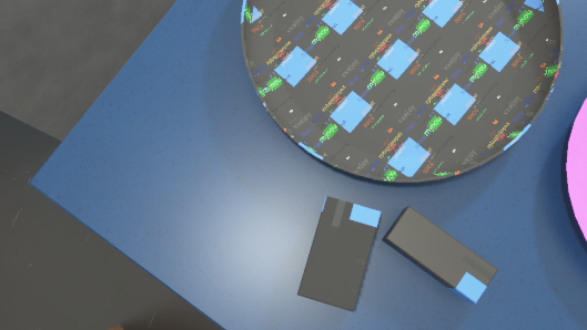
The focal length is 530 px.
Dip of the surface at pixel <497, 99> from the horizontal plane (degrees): 1 degree
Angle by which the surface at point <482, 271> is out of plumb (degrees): 90 degrees
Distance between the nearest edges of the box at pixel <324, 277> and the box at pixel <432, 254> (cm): 0.9 cm
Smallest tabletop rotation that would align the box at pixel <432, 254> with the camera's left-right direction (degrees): 37 degrees
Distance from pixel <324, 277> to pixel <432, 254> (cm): 8.3 cm
